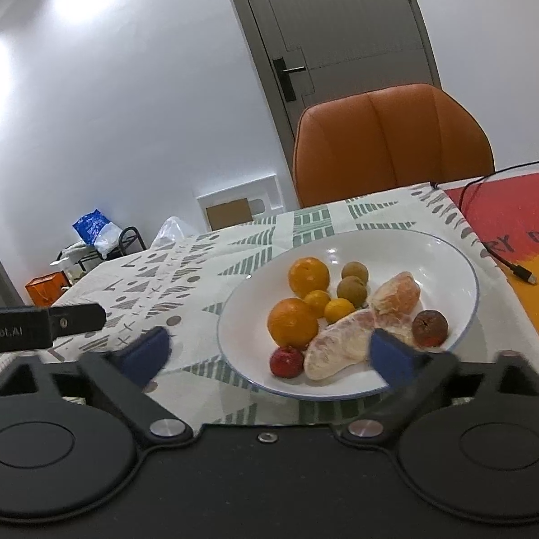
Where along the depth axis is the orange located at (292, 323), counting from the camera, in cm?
24.5 cm

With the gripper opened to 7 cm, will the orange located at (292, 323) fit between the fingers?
yes

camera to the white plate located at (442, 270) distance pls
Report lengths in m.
0.250 m

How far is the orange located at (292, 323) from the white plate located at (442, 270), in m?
0.131 m

